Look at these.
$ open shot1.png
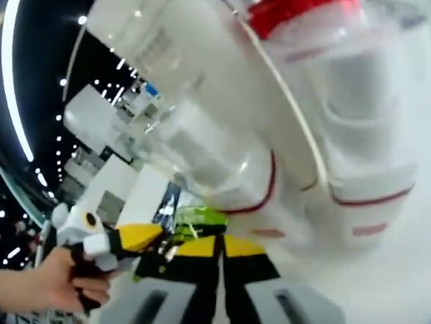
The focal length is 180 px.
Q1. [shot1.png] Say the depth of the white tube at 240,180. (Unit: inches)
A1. 2 inches

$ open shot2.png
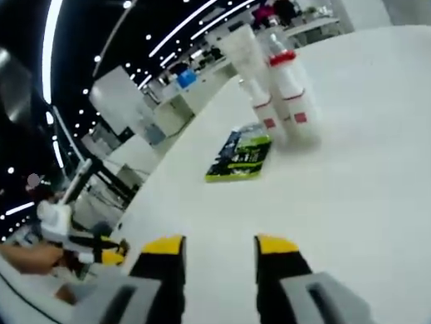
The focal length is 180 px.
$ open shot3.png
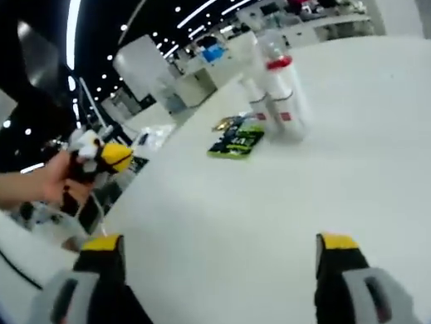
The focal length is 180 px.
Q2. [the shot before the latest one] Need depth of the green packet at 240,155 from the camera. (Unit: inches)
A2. 12 inches

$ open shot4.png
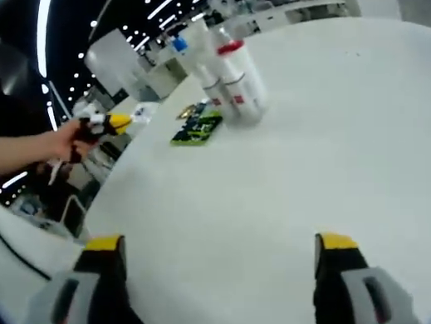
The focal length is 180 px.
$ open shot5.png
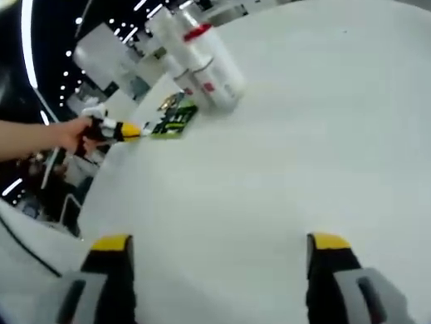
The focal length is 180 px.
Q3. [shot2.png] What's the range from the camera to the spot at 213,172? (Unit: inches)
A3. 12 inches

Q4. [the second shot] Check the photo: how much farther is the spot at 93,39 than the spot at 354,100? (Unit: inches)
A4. 74 inches

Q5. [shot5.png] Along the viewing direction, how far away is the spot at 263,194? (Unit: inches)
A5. 6 inches

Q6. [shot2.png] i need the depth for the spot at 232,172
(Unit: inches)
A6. 11 inches

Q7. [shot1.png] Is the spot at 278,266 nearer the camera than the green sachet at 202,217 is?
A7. yes

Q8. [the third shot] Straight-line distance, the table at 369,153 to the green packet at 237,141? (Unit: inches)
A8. 10 inches

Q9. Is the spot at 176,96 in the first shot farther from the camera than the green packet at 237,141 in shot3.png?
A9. no

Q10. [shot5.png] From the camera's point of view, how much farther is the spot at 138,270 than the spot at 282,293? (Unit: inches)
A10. 3 inches

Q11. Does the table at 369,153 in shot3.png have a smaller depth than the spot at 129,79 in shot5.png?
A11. yes

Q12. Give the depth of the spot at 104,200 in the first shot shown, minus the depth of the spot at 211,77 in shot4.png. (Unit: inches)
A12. 49 inches

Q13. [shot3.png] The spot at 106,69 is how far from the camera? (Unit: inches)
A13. 153 inches

